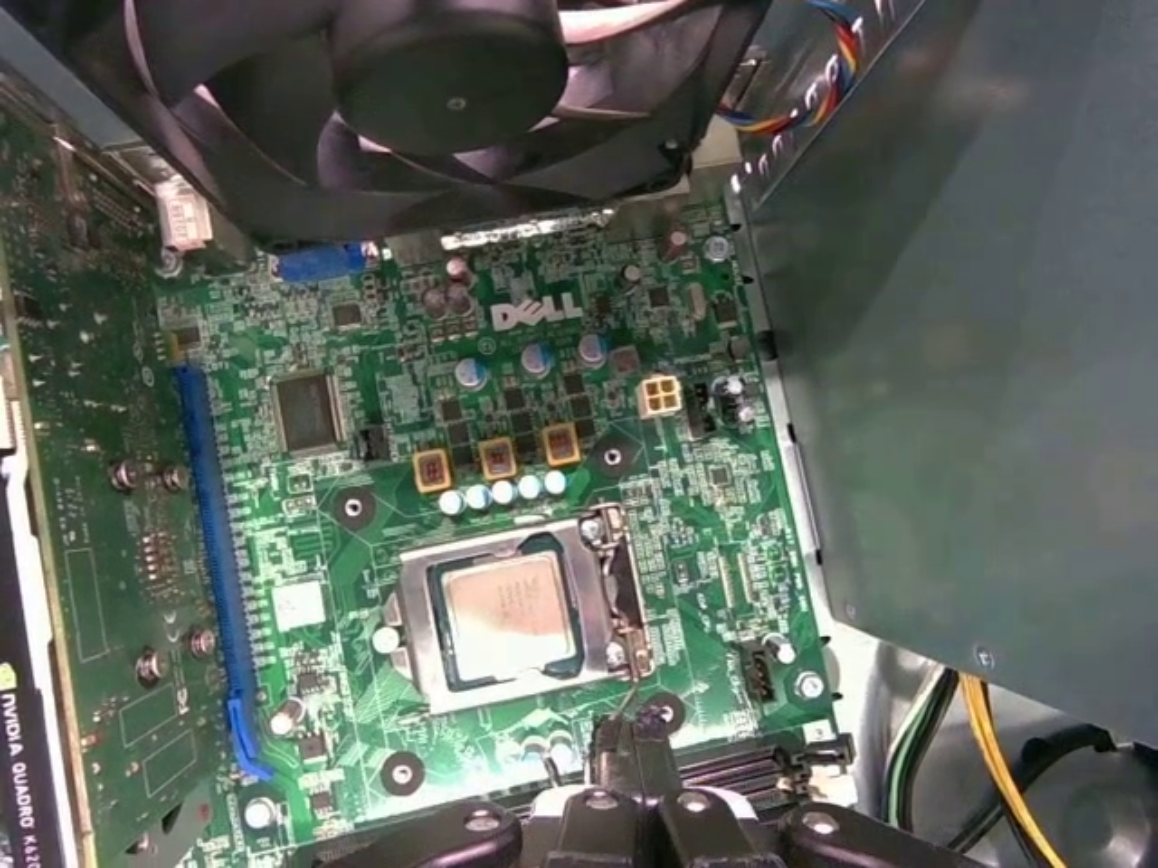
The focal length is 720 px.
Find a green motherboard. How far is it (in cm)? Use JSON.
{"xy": [489, 523], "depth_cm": 20.4}
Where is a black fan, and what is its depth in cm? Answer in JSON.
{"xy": [585, 91], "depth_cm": 15.2}
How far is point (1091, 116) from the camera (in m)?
0.098
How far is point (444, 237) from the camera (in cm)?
20.7
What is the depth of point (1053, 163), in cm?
10.6
